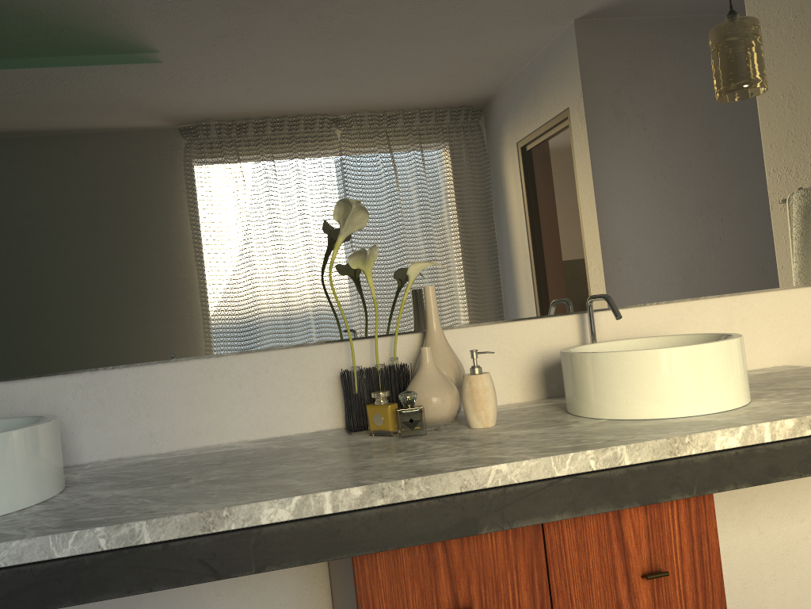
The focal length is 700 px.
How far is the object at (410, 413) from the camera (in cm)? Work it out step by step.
Endpoints: (408, 390), (412, 435)
Real size ≈ 9.1 cm
Size in the image = √((412 − 408)² + (435 − 390)²) = 45 px
Distance = focal length × real size / size in the image = 700 × 9.1 / 45 = 141.6 cm
